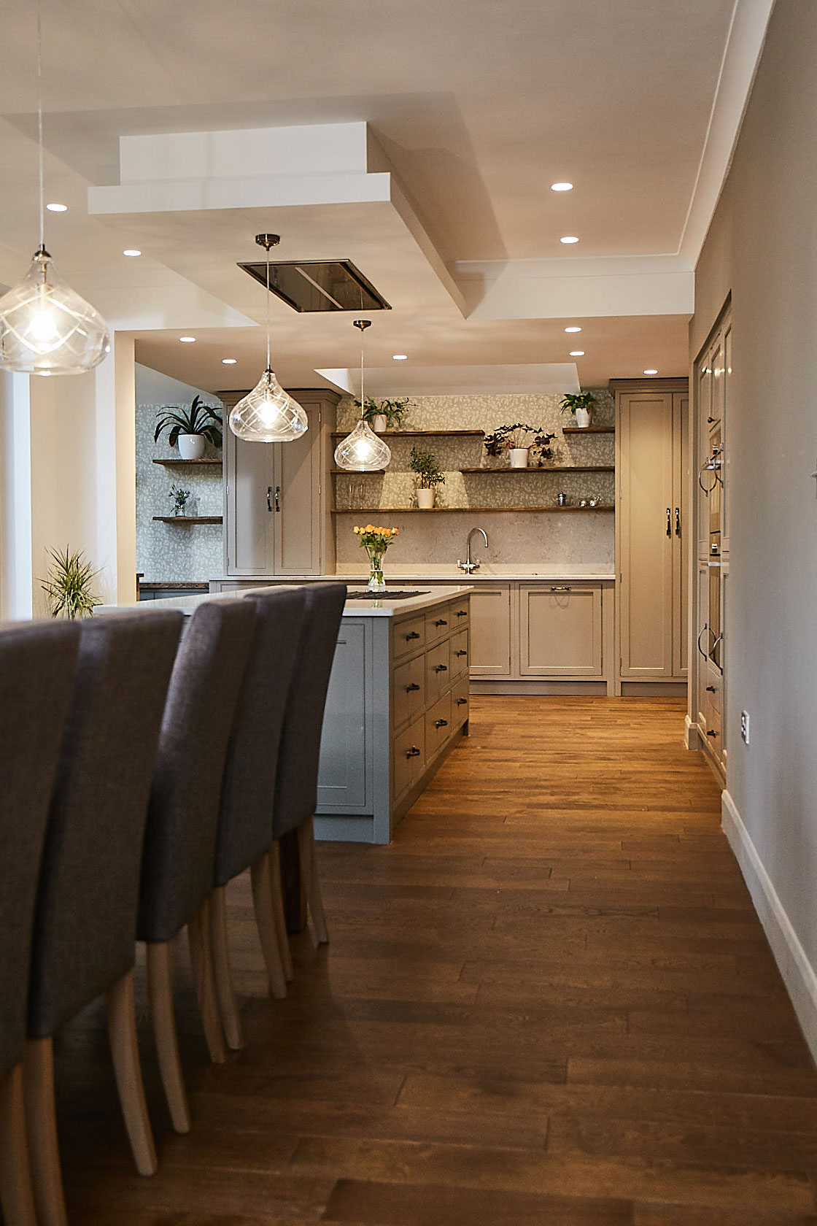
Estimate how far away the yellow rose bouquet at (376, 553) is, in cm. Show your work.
Opposite edges: (376, 526), (368, 592)
True size ~ 34.6 cm
Size in pixels = sqrt((376 - 368)**2 + (592 - 526)**2) = 66 px
Focal length ~ 1100 px
Depth = focal length * true size / size in pixels = 1100 * 34.6 / 66 = 576.7 cm
